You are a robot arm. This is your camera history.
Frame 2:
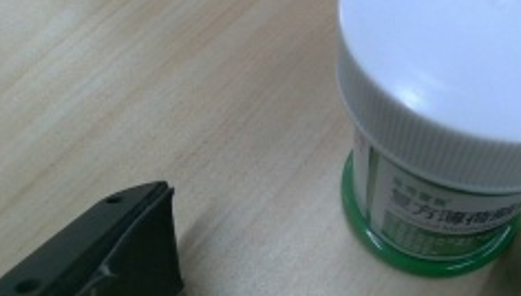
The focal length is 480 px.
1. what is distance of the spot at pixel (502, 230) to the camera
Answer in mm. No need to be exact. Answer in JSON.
{"answer_mm": 88}
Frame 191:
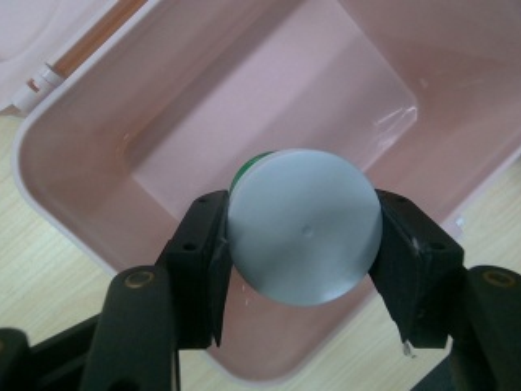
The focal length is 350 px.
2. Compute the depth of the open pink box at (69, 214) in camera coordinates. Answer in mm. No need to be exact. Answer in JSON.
{"answer_mm": 154}
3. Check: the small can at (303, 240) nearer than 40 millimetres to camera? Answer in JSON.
{"answer": false}
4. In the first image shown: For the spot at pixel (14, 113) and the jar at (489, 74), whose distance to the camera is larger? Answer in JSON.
{"answer": "spot at pixel (14, 113)"}
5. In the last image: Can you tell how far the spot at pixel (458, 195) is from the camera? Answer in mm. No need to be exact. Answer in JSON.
{"answer_mm": 170}
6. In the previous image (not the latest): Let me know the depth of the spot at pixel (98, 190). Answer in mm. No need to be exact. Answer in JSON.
{"answer_mm": 116}
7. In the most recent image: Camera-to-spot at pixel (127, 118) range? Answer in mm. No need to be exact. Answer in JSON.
{"answer_mm": 251}
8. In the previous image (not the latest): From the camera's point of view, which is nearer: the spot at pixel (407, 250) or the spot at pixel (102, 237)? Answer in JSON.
{"answer": "spot at pixel (102, 237)"}
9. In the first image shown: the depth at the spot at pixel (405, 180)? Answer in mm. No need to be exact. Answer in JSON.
{"answer_mm": 65}
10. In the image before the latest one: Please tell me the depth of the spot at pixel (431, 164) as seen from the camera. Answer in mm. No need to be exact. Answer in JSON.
{"answer_mm": 57}
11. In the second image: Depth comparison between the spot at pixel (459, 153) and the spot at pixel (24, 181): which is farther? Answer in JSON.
{"answer": "spot at pixel (459, 153)"}
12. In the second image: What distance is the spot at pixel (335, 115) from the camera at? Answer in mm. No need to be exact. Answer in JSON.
{"answer_mm": 275}
